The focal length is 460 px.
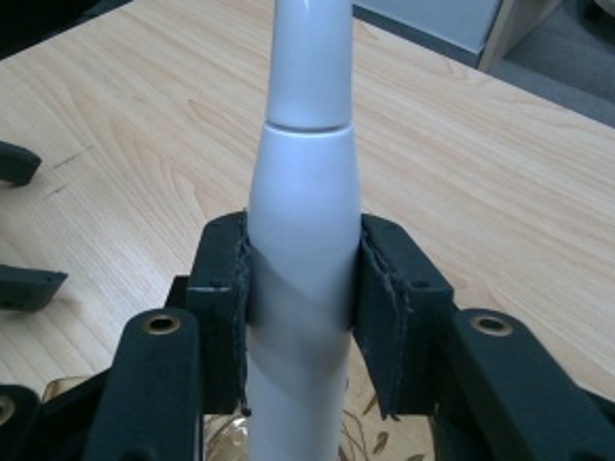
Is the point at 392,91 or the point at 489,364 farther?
the point at 392,91

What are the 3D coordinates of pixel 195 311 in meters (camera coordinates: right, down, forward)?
(-0.019, 0.013, 0.074)

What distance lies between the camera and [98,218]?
26.0cm

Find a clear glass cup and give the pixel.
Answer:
[364, 449]

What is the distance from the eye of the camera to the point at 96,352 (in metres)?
0.214

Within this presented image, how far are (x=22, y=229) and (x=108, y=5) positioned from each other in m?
1.393

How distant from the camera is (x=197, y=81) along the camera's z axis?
344 millimetres

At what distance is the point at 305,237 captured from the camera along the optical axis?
8.9cm

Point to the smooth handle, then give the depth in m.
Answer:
(303,231), 0.088 m

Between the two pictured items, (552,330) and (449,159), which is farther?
(449,159)

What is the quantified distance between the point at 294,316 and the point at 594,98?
1466mm

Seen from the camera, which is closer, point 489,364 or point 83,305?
point 489,364

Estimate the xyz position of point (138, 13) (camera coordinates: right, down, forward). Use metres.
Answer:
(-0.154, -0.198, 0.400)

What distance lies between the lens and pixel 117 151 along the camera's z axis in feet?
0.964

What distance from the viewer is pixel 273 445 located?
114mm

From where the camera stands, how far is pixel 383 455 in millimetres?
196

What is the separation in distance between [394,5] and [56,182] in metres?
1.291

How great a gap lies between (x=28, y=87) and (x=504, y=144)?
349 mm

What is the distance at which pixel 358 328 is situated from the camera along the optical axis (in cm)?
10.0
